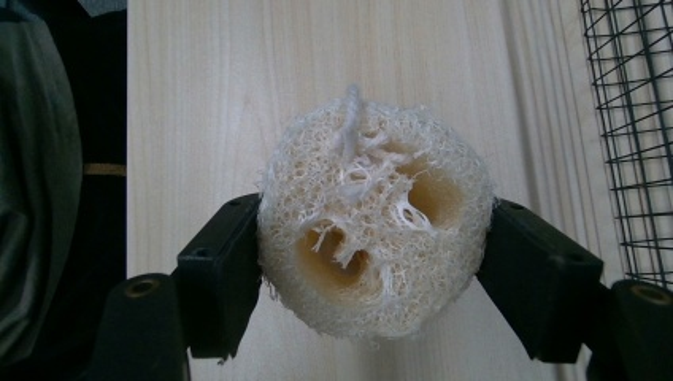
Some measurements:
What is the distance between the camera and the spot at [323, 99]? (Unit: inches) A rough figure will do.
7 in
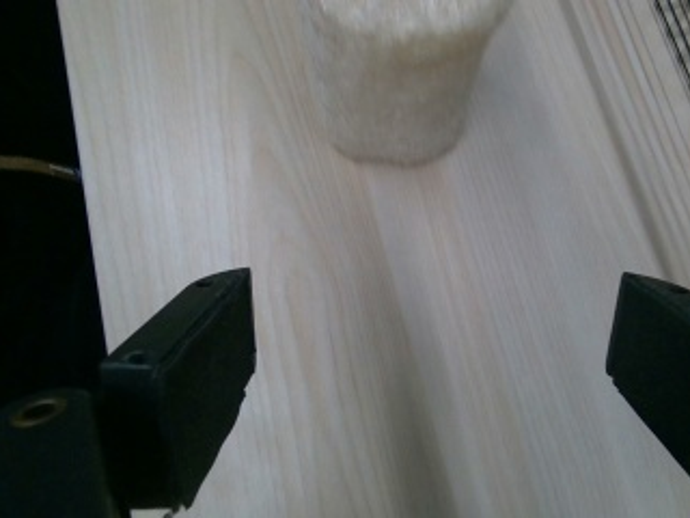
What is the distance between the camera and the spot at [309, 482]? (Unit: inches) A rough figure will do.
6 in
